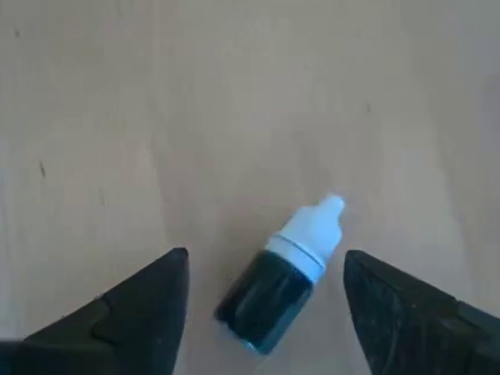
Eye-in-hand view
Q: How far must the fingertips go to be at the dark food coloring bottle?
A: about 12 millimeters
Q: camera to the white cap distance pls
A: about 101 millimeters
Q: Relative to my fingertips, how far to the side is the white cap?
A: 9 millimeters right
